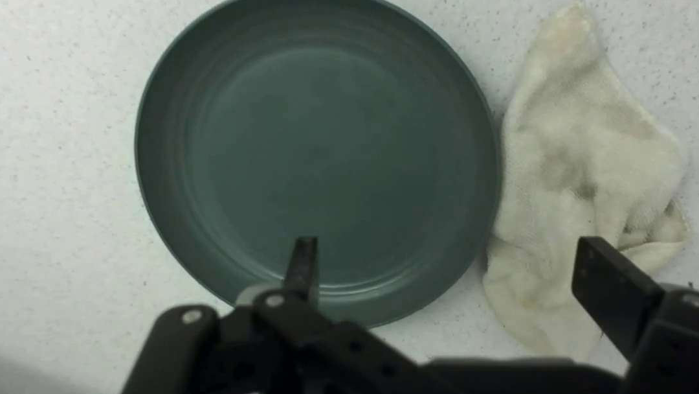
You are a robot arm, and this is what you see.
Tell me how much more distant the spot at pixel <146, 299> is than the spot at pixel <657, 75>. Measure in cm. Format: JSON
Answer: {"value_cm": 12.3}
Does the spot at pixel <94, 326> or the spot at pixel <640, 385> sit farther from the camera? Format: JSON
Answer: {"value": "spot at pixel <94, 326>"}
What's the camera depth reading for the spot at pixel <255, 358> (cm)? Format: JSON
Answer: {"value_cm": 11.5}
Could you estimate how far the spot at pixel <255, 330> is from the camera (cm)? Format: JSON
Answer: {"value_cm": 11.3}
